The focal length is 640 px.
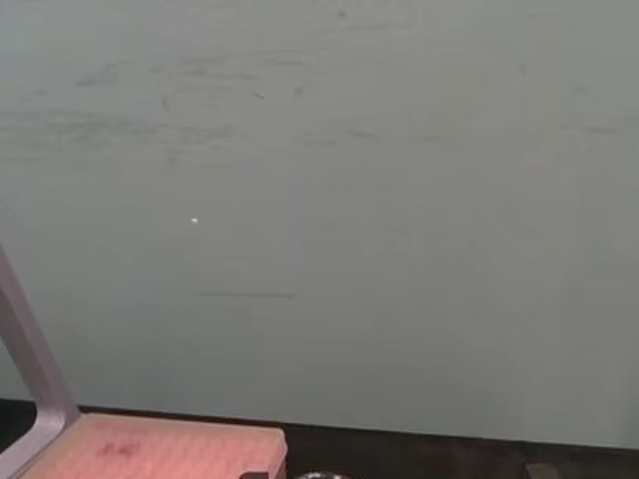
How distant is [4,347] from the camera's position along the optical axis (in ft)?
2.669

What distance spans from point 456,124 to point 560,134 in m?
0.099

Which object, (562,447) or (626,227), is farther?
(626,227)

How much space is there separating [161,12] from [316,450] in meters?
0.461

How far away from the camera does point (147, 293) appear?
0.747 metres

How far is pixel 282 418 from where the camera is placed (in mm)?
760

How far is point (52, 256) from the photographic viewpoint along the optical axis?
0.761 metres

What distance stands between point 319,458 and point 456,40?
0.399 meters

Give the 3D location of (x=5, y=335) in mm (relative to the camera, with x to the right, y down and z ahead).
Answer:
(-186, 57, 385)

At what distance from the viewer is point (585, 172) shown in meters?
0.596

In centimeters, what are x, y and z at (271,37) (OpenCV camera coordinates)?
(-4.6, -19.5, 62.5)

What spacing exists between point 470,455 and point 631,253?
0.338 metres

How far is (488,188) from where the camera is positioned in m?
0.620

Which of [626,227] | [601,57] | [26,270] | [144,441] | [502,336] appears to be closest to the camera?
[144,441]

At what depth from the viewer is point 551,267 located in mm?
629

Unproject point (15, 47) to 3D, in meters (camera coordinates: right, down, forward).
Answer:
(-0.317, -0.201, 0.690)

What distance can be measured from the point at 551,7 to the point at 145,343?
0.572 metres

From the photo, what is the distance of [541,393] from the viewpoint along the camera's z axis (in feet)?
2.210

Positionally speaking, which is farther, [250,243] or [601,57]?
[250,243]

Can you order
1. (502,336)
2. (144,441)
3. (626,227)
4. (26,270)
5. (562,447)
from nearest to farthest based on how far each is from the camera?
(144,441), (562,447), (626,227), (502,336), (26,270)

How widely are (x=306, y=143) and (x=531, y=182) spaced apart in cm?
22.7

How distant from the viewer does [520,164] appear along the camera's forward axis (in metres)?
0.607

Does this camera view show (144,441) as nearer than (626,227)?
Yes
